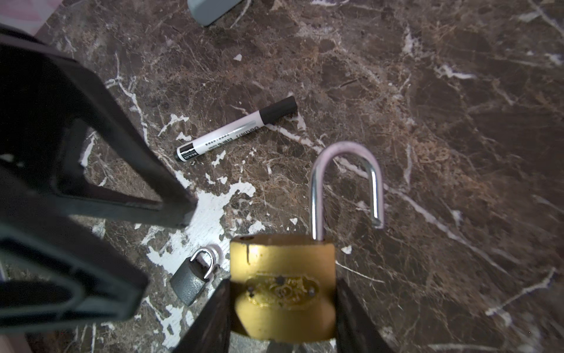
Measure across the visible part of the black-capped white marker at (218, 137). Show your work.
Real size ~ 13.9 cm
Edges: (176, 156), (296, 103)
Size in pixels = sqrt((296 - 176)**2 + (156 - 103)**2) = 131 px
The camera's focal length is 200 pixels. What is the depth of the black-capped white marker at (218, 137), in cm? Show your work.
Distance = focal length * real size / size in pixels = 200 * 13.9 / 131 = 21.2 cm
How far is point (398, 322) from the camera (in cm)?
15.7
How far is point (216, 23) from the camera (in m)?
0.254
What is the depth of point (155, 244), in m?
0.222
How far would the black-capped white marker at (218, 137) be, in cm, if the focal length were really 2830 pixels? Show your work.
Distance = focal length * real size / size in pixels = 2830 * 13.9 / 131 = 300.3 cm
